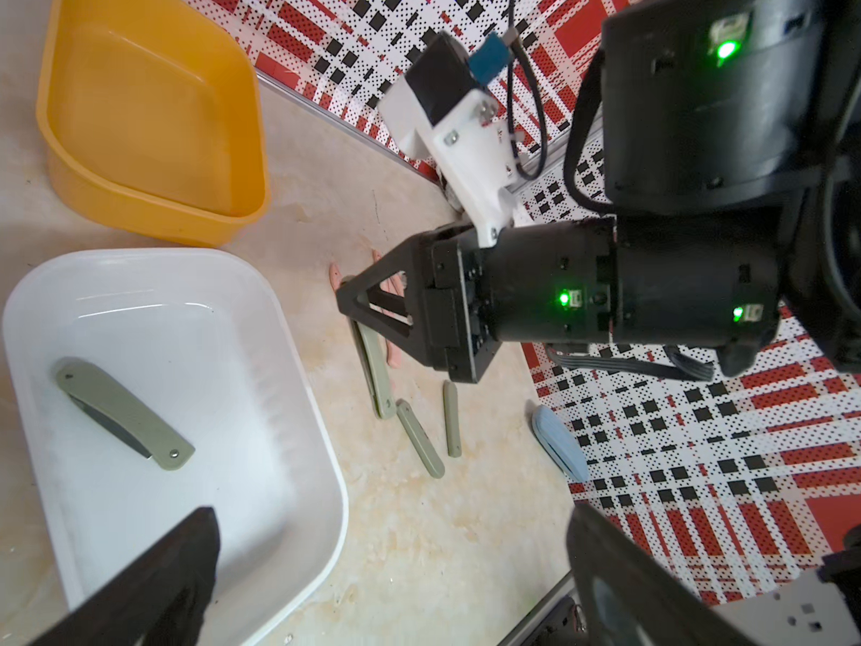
Prompt: What is the remaining forward travel for the fingers to reach the white box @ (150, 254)? Tell me briefly.
Response: 18.6 cm or so.

Prompt: Vertically, in the gripper's view, how far is the white box from the jaws' center line? Answer in a sentence.
Response: The white box is 1.0 cm up.

Prompt: From the jaws, how far left or right is the white box? Tell me briefly.
Response: Probably 17.0 cm to the left.

